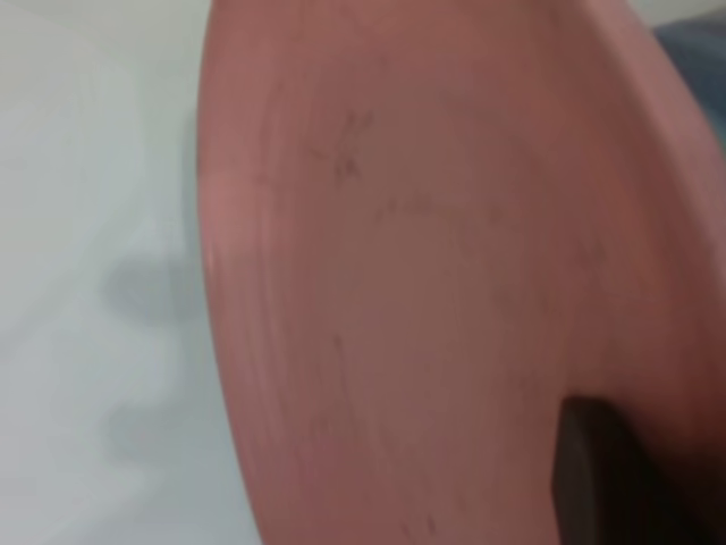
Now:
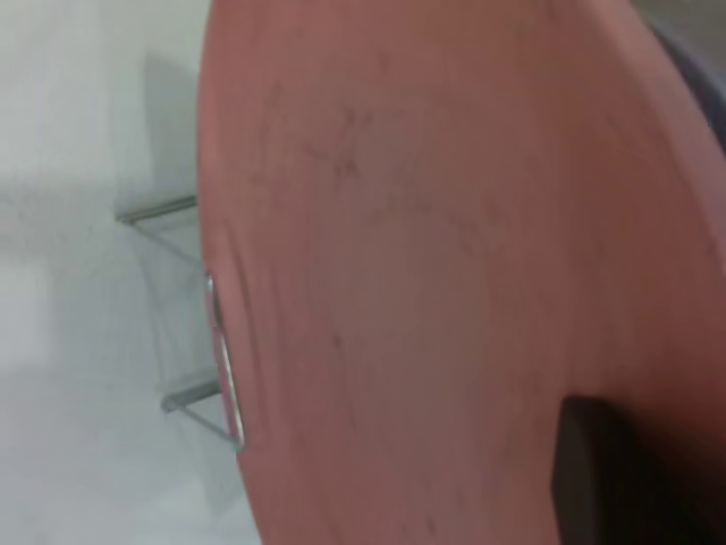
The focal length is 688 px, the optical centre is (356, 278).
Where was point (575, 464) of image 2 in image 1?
on the gripper
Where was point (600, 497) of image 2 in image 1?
on the gripper
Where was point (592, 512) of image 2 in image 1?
on the gripper
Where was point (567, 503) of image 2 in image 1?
on the gripper
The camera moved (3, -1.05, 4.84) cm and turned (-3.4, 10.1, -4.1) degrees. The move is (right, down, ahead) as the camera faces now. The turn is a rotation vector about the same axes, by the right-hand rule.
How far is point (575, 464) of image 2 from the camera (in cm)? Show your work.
In image 1: it moves with the camera, so can't triangulate
Depth ≈ 10.8 cm
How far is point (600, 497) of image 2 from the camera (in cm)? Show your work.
In image 1: it moves with the camera, so can't triangulate
Depth ≈ 9.2 cm
